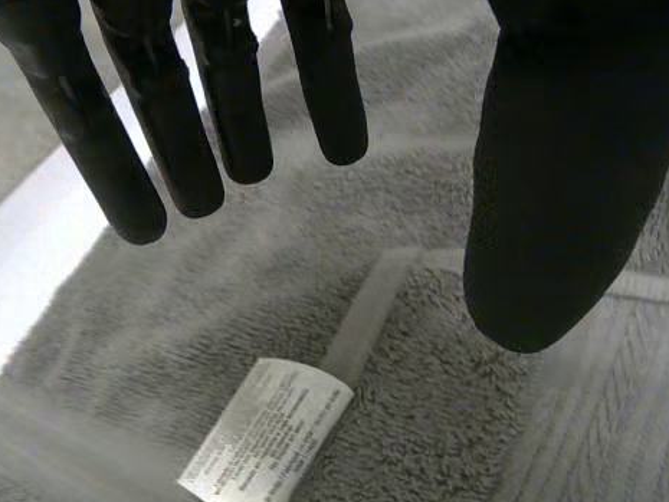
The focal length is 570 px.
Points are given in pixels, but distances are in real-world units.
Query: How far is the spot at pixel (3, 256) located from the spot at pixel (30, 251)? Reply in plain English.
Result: 4.6 cm or so.
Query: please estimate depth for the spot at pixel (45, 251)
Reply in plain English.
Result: It's roughly 44.4 cm from the lens.
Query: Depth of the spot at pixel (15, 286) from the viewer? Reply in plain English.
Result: Depth: 42.8 cm.
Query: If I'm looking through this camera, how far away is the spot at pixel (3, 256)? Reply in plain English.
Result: It's roughly 48.4 cm from the lens.
